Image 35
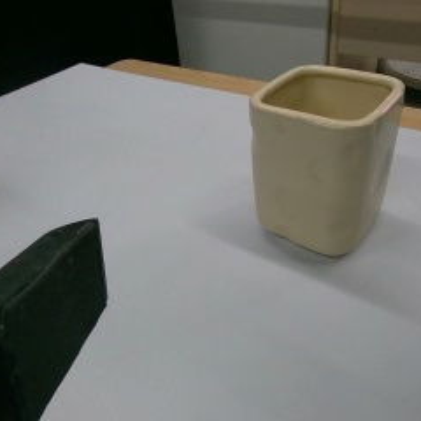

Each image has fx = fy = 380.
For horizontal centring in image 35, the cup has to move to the left.
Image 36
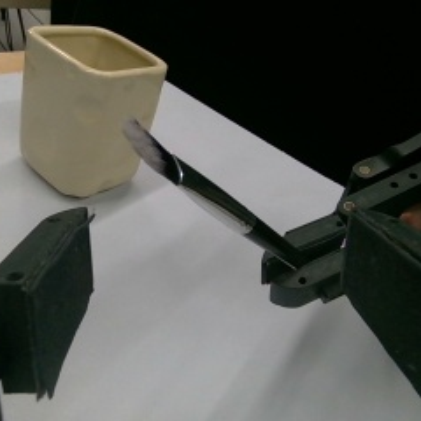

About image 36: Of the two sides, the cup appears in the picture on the left.
